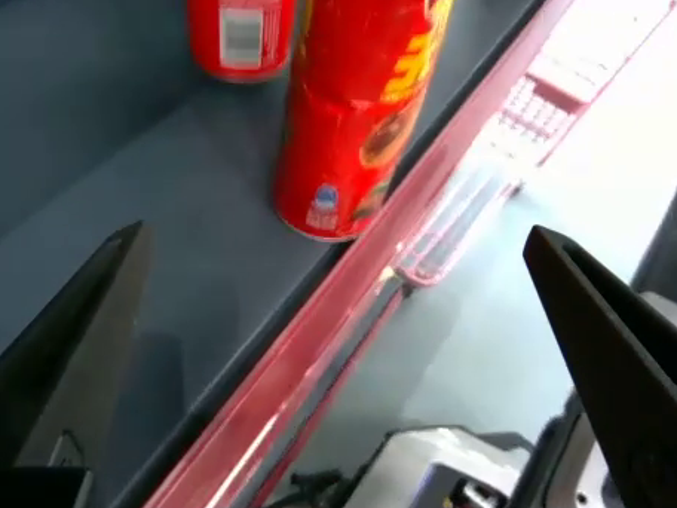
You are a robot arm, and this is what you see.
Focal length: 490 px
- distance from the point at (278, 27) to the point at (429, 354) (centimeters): 109.9
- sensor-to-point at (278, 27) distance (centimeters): 28.3
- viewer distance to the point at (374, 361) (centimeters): 121.7
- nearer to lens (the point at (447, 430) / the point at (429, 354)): point at (447, 430)
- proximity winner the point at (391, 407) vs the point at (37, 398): point at (37, 398)
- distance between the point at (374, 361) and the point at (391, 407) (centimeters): 11.6
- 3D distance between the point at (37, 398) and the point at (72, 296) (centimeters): 2.5
